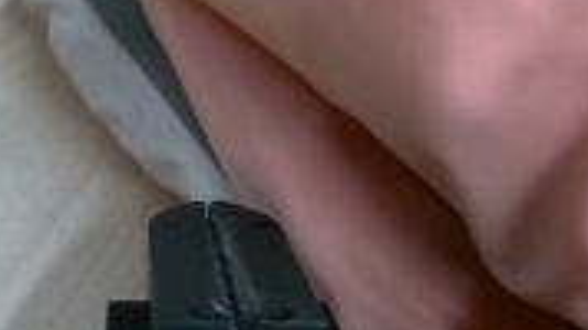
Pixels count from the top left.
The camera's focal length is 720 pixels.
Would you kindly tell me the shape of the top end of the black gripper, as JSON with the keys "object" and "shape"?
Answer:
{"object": "top end of the black gripper", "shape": "rounded"}
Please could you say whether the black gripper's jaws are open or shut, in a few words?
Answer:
Shut, or very nearly so.
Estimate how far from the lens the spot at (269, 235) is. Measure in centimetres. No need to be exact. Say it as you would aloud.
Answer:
ten centimetres
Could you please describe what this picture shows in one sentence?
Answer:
It is a blurry close-up of black gripper jaws at the bottom, with a large pinkish, skin-like form on the right and pale, fabric-like material and a dark grey strip on the left.
